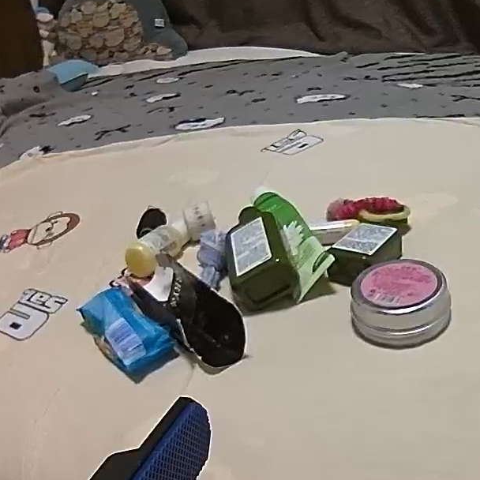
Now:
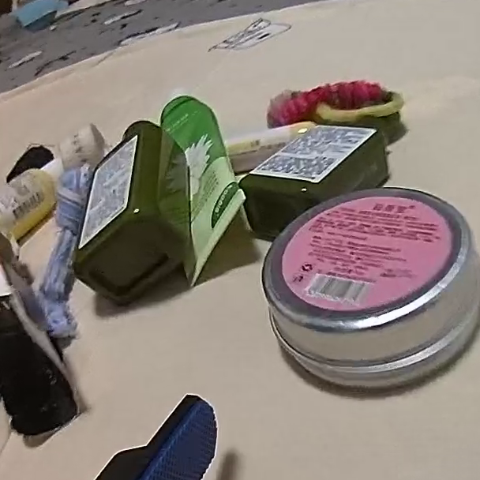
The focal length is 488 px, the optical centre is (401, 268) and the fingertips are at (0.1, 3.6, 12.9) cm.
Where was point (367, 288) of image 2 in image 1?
[401, 299]
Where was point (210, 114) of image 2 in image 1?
[292, 207]
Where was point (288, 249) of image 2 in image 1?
[363, 283]
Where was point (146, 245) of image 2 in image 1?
[278, 278]
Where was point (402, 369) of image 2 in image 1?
[414, 334]
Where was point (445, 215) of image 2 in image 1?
[434, 272]
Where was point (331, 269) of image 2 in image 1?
[384, 292]
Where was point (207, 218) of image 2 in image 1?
[309, 268]
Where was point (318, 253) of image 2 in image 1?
[377, 285]
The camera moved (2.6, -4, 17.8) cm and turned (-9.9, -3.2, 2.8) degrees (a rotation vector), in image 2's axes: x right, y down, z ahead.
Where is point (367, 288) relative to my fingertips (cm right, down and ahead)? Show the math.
In image 1: (401, 299)
Lens distortion: small
With the camera's turn undone = (401, 299) rotated by (9.9, 3.2, -2.8) degrees = (428, 214)
Disparity in y = 214 - 288 = -74 px
Pixels from centre = 214 - 268 = -54 px
Depth = (focal length * move down - pixels from centre * move ahead) / disparity = (488 * (-4) - (-54) * 17.8) / (-74) = (-1952 - (-961.2)) / (-74) = -990.8 / (-74) = 13.4 cm
Right of the camera = (x - centre x) * depth / focal length = (367 - 401) * 13.4 / 488 = -0.9 cm
Down from the camera = (y - centre y) * depth / focal length = (288 - 268) * 13.4 / 488 = 0.5 cm
Offset = (right, down, depth) - fingertips = (-0.9, 0.5, 13.4) - (0.1, 3.6, 12.9) = (-1.0, -3.1, 0.5) cm
Is that point where the fingertips would close? no
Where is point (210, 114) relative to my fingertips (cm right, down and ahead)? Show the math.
In image 1: (292, 207)
Lens distortion: too large to triangulate
Depth by eye: about 24.5 cm
Right of the camera: about -10.6 cm
Down from the camera: about -8.5 cm
Offset = (right, down, depth) - fingertips = (-10.6, -8.5, 24.5) - (0.1, 3.6, 12.9) = (-10.7, -12.1, 11.6) cm
Is that point where the fingertips would close? no
